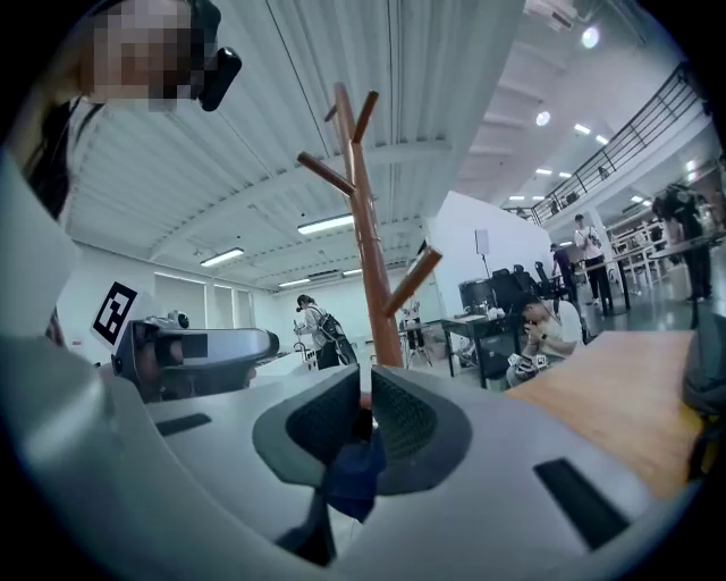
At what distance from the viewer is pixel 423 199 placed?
2.875 meters

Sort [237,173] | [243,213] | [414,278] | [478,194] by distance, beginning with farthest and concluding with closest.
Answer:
[478,194], [243,213], [237,173], [414,278]

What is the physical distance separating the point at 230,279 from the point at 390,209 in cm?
520.0

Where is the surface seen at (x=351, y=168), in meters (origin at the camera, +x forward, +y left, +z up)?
(0.236, 0.021, 0.184)

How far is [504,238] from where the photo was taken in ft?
11.295

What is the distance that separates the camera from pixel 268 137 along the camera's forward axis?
1286 mm

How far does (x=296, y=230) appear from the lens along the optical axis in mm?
3299

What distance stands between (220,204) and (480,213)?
5327 mm

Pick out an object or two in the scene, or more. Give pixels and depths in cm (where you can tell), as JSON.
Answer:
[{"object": "pole", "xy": [370, 261], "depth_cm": 21.2}, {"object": "blue cloth", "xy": [353, 476]}]

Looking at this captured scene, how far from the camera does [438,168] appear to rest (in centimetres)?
201.2

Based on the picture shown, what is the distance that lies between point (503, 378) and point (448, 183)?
8.225ft

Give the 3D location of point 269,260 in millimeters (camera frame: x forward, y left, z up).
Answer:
(4082, 2466, 670)

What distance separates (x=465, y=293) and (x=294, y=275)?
4644 millimetres

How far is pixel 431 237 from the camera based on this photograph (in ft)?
10.718

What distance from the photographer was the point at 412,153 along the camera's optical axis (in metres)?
1.633

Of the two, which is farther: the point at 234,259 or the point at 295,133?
the point at 234,259

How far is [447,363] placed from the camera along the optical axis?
2.872m

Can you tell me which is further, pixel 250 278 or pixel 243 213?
pixel 250 278
